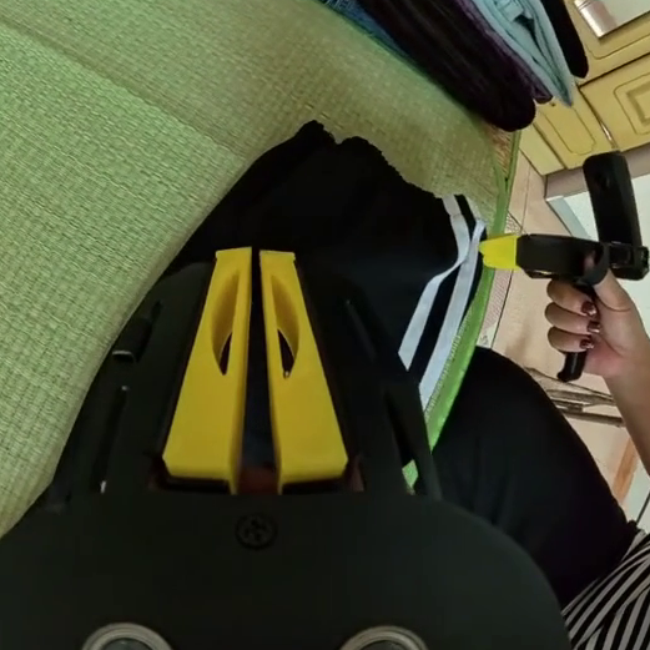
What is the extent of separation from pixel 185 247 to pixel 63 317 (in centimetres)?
12.4

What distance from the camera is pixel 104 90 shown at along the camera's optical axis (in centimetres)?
23.0

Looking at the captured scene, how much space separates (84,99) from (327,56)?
0.912 ft

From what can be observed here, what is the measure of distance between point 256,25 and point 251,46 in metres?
0.04

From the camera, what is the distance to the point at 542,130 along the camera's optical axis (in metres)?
1.56

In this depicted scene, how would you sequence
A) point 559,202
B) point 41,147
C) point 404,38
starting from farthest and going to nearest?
point 559,202 > point 404,38 > point 41,147

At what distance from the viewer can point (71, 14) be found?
0.648ft

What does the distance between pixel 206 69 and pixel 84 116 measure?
133mm

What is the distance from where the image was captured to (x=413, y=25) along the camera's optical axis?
325 mm

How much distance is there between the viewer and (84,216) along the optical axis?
0.24m

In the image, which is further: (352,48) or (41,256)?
(352,48)

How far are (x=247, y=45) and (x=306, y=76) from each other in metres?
0.07

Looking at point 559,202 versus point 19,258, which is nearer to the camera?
point 19,258

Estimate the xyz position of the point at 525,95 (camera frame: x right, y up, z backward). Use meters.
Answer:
(0.297, 0.297, -0.381)

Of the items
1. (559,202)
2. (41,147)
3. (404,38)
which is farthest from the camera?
(559,202)

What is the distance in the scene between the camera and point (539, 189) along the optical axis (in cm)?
194.3

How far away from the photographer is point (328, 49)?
1.095 feet

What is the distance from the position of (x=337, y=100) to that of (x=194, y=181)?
0.19m

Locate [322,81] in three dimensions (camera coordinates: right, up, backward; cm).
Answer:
(0.7, 26.9, -33.2)

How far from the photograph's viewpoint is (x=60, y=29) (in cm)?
19.6

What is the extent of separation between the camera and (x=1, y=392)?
21.7 cm

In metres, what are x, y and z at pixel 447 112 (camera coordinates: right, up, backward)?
(0.182, 0.282, -0.416)

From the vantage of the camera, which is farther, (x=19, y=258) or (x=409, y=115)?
(x=409, y=115)
